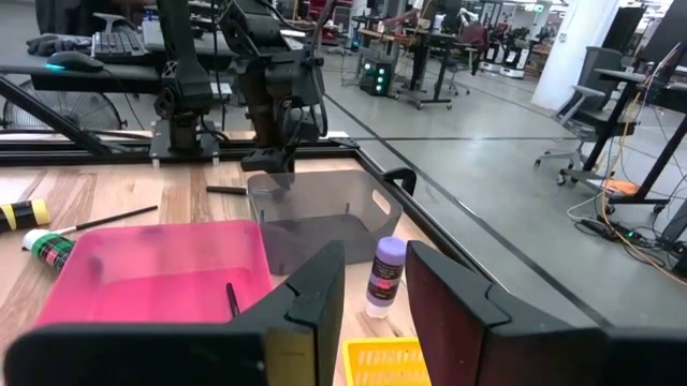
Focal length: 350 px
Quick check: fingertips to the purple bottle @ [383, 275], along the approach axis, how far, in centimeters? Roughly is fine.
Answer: 22 cm
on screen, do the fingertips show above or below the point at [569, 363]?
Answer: above
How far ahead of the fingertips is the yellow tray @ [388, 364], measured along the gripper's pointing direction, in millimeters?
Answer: 150 mm
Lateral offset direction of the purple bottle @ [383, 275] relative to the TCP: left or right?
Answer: right
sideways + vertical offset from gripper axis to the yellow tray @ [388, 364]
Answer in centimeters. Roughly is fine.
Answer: right: 3 cm, down: 20 cm
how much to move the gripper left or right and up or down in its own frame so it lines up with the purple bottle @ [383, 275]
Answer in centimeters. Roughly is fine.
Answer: right: 3 cm, down: 16 cm
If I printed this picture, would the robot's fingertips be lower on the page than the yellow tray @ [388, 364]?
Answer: no
